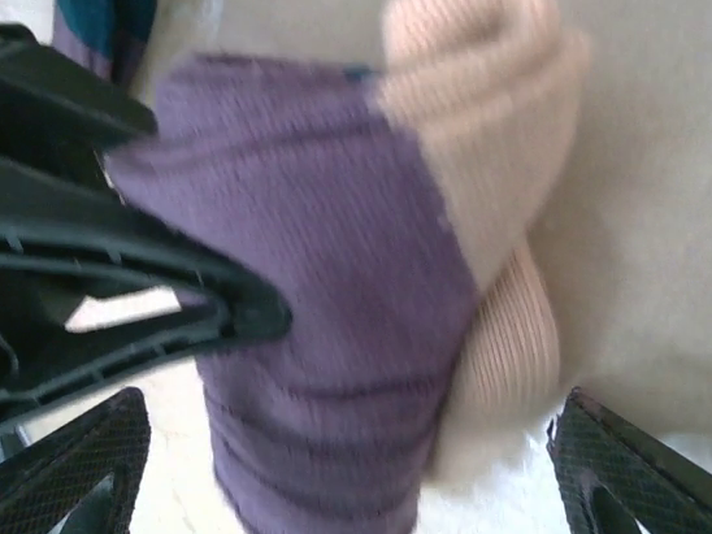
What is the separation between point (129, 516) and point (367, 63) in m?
0.108

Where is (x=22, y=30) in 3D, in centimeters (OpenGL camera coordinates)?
(-8.0, 5.7, -11.9)

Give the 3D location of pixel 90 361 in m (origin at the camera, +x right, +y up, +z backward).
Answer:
(-0.052, -0.018, -0.100)

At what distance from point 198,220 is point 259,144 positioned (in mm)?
17

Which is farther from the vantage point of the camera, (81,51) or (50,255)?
(81,51)

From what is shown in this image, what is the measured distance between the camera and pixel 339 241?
7.6 centimetres

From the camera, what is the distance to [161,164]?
84 millimetres

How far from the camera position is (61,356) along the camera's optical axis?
104 mm

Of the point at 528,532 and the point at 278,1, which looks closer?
the point at 528,532

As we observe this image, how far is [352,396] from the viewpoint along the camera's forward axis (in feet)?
0.286

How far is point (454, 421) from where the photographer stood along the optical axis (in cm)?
10.0

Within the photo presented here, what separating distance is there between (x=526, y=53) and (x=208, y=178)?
0.175ft

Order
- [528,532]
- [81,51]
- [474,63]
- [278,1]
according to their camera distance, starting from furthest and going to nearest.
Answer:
1. [81,51]
2. [278,1]
3. [528,532]
4. [474,63]

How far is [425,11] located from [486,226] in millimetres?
36

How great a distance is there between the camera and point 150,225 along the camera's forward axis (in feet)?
0.283

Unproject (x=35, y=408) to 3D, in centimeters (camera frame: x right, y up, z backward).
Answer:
(-6.5, -2.9, -10.4)

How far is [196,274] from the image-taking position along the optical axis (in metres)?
0.087

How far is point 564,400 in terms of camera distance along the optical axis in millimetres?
98

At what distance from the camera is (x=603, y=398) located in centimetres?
9.3

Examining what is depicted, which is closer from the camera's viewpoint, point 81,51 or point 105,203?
point 105,203

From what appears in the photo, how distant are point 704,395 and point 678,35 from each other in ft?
0.188

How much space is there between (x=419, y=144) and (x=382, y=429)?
0.163ft

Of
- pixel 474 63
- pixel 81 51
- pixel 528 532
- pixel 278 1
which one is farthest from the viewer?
pixel 81 51
